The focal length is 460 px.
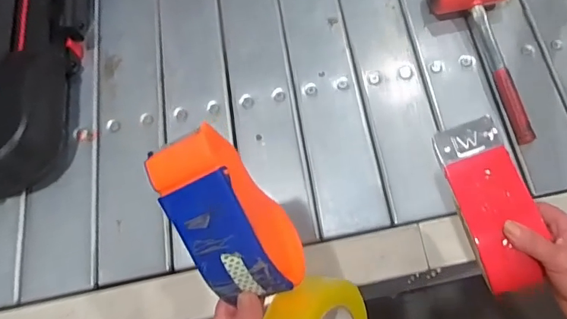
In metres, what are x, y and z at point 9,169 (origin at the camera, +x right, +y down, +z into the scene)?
(-0.342, 0.010, 0.646)

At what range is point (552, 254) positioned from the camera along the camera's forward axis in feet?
1.24

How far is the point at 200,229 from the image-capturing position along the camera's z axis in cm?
36.8

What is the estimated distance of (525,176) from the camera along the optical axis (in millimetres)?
627

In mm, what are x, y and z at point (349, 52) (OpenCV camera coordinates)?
(109, -174, 737)

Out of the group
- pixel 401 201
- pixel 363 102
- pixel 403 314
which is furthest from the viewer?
pixel 403 314

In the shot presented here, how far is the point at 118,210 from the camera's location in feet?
2.30

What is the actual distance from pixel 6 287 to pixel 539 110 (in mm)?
796

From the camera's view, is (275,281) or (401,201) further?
(401,201)

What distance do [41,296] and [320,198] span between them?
38.8cm

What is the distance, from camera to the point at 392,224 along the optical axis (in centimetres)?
63.3

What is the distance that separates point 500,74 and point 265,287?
19.23 inches

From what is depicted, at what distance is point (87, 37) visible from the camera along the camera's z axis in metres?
0.80

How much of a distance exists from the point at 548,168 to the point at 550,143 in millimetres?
42

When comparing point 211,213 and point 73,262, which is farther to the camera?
point 73,262

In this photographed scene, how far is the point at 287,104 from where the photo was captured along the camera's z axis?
72.0 cm

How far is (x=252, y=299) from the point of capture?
1.242 ft

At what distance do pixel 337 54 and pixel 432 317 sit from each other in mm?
849

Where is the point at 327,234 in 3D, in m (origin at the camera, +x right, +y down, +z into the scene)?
(0.063, 0.102, 0.642)

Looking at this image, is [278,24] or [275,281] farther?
[278,24]

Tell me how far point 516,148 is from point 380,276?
0.28 metres

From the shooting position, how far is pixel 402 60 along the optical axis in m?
0.71

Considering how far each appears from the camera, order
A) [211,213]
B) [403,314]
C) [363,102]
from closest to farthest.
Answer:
[211,213], [363,102], [403,314]
